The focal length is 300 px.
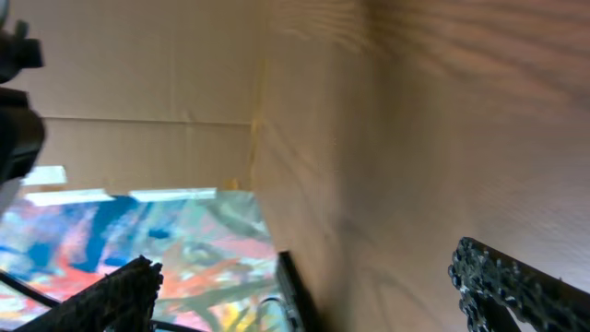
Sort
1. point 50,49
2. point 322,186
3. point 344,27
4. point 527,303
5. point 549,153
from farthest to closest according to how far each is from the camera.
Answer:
point 50,49
point 322,186
point 344,27
point 549,153
point 527,303

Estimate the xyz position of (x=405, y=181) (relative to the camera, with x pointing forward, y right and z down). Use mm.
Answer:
(276, 104, 16)

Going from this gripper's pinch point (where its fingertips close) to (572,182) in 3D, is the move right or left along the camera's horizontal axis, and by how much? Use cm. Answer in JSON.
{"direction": "right", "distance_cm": 14.8}

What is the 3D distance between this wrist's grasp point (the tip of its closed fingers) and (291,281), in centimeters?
45.9

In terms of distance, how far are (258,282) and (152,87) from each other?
0.787 meters

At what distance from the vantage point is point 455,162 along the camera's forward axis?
22.4 cm

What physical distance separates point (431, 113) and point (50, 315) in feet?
0.847

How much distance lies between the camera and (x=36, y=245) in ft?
2.696

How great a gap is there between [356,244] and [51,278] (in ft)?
3.200

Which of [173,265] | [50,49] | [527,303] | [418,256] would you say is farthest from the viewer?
[173,265]

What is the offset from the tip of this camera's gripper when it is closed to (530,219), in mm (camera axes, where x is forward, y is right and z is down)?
(80, 141, -2)

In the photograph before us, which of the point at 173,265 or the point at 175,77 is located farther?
the point at 173,265

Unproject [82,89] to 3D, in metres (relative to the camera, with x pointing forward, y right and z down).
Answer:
(0.676, -0.479, -0.170)

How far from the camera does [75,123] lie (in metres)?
0.705

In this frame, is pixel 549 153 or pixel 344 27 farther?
pixel 344 27

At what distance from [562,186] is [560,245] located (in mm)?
32

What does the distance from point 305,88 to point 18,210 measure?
0.815m

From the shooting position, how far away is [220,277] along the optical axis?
1.070 metres

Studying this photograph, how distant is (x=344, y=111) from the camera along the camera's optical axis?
14.96 inches

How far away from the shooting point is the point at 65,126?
0.703m

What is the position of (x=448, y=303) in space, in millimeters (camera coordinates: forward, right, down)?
(230, 121, 108)

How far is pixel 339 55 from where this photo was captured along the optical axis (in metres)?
0.390

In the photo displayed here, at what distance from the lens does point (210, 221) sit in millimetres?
953

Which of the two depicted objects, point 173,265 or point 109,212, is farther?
point 173,265

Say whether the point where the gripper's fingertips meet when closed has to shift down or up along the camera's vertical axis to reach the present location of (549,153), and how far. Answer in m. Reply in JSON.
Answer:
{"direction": "up", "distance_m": 0.041}

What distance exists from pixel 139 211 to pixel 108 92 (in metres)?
0.351

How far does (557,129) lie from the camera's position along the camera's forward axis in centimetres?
16.2
